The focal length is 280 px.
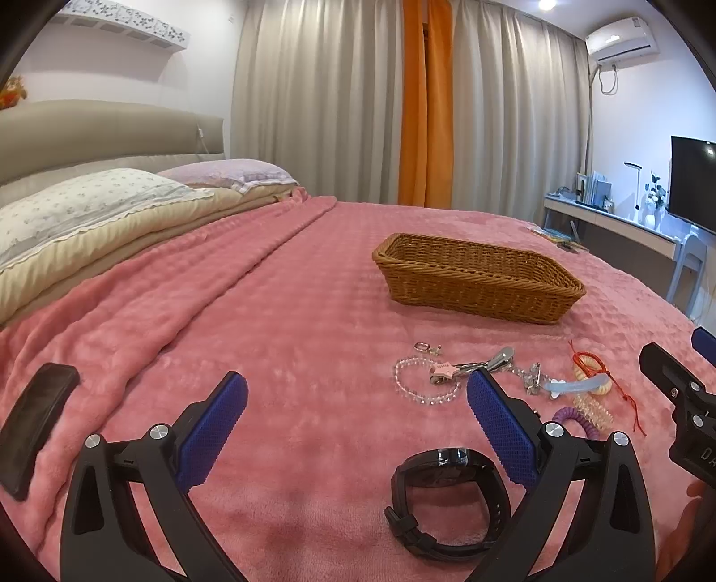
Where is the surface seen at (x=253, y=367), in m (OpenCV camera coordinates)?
(-0.092, 0.063, 0.226)

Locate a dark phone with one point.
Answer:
(38,421)

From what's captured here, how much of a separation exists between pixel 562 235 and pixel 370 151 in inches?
60.44

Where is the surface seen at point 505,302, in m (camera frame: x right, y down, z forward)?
(0.180, 0.008, 0.303)

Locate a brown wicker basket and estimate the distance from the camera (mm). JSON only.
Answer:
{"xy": [479, 282], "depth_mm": 286}

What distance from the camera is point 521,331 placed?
0.955 feet

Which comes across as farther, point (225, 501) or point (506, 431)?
point (225, 501)

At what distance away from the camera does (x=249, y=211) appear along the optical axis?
33.93 inches

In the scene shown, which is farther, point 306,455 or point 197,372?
point 197,372

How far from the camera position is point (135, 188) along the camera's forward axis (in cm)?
41.9

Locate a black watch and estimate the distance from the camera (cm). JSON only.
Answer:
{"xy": [448, 506], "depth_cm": 11.6}

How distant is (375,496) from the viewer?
0.412 ft

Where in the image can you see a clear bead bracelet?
(423, 385)

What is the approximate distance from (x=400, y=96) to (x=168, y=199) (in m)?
1.849

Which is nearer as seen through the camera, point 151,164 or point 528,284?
point 528,284

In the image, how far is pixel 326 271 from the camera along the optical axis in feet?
1.477

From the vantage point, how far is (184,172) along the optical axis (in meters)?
0.783

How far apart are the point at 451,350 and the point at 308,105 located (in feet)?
7.028

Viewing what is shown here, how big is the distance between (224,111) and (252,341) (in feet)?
7.407

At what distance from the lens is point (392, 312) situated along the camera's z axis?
33.4cm

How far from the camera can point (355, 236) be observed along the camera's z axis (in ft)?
2.280
